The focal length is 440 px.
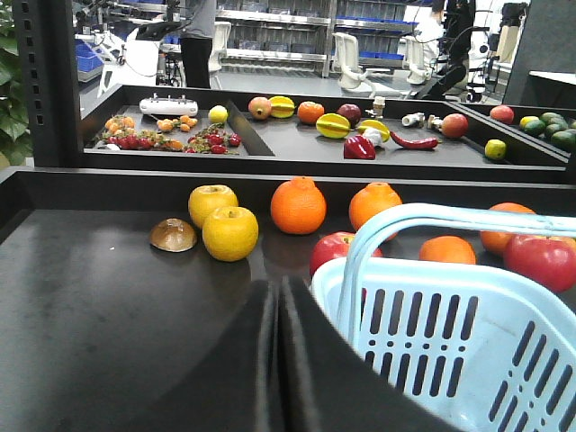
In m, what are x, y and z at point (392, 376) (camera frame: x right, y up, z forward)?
(0.109, -0.169, 0.422)

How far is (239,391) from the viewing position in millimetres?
68

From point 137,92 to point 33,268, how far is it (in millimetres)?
1016

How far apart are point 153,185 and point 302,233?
276 millimetres

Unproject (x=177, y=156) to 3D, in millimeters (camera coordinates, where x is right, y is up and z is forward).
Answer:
(-197, 83, 883)

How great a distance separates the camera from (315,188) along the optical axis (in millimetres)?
748

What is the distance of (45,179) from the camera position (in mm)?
755

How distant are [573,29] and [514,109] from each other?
1991 millimetres

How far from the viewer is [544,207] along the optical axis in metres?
0.89

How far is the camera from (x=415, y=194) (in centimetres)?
84.7

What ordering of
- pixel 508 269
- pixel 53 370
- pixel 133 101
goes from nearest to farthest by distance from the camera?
pixel 53 370, pixel 508 269, pixel 133 101

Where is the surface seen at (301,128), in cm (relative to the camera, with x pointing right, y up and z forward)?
(7.7, 22.4, 142.9)

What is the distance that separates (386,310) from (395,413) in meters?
0.35

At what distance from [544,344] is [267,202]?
0.53m

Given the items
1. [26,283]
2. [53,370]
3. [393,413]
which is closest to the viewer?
[393,413]

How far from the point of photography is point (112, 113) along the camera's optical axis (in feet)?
4.41

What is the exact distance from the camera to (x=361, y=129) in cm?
130.5

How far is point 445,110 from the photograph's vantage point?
158.1cm

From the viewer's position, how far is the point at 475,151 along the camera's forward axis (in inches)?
52.23

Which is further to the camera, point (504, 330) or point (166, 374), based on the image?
point (166, 374)

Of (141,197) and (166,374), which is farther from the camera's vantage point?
(141,197)

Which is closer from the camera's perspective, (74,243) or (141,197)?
(74,243)

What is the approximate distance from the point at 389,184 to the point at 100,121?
31.91 inches
